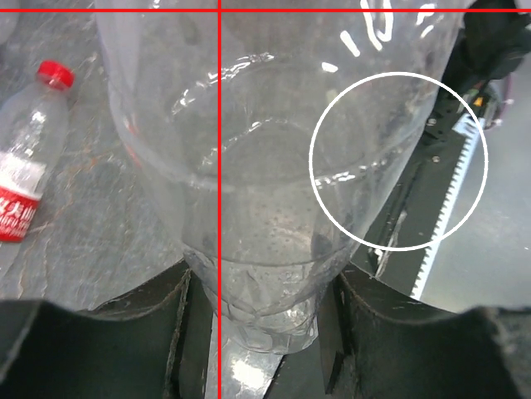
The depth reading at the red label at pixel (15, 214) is 0.297 meters.
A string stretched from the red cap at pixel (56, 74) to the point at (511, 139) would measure 0.616 meters.
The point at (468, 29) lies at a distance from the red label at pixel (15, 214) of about 0.539 meters.
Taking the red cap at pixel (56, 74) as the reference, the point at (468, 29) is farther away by 0.063 meters.
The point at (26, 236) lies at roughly 0.336 meters from the camera.
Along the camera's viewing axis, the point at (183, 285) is 0.090 meters out.
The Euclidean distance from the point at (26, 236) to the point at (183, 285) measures 0.338 meters.
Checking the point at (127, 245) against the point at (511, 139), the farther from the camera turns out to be the point at (511, 139).
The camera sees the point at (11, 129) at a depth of 0.305 meters.
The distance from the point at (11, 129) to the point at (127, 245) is 0.155 meters.
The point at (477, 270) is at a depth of 0.438 meters.
